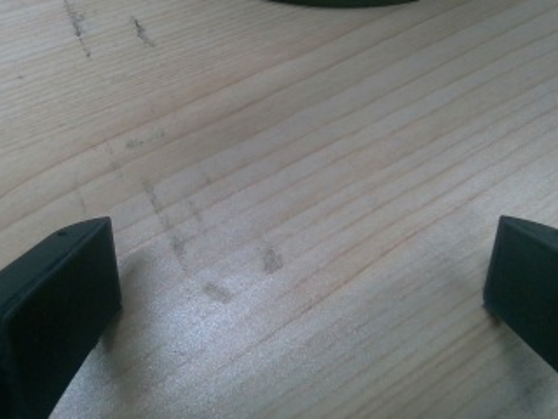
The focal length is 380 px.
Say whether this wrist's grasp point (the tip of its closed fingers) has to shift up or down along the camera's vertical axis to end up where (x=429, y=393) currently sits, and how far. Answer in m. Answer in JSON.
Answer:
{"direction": "down", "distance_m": 0.040}

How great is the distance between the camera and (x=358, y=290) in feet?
0.355

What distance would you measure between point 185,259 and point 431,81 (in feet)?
0.336

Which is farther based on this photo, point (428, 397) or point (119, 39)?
point (119, 39)

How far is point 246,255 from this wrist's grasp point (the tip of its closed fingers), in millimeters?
15

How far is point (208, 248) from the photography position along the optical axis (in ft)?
0.361

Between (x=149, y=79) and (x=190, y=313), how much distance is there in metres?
0.080

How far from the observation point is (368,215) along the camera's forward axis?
0.113 meters

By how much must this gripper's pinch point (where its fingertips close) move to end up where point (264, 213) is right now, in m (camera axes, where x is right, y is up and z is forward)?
(-0.009, 0.006, 0.002)

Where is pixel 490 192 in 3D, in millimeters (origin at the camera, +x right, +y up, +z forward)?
(64, 5, 117)

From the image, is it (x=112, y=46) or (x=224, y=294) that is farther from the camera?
(x=112, y=46)

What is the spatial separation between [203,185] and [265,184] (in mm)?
19

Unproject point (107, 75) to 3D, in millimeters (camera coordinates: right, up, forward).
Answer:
(-59, 46, 127)

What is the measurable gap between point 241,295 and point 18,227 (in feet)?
0.226

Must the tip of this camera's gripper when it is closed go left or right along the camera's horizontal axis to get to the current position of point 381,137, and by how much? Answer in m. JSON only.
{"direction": "right", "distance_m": 0.028}

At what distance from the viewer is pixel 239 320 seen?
4.04 inches

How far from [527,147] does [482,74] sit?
0.102 ft

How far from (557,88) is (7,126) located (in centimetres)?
18.5

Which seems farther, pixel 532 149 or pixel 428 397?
pixel 532 149

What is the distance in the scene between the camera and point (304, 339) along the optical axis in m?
0.102

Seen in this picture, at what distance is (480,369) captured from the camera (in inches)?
4.00

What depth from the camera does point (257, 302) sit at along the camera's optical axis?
0.105 m

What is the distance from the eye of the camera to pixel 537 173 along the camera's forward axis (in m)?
0.121

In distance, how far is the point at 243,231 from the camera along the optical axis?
113mm

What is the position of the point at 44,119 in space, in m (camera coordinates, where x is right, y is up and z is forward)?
(-0.076, 0.029, 0.119)
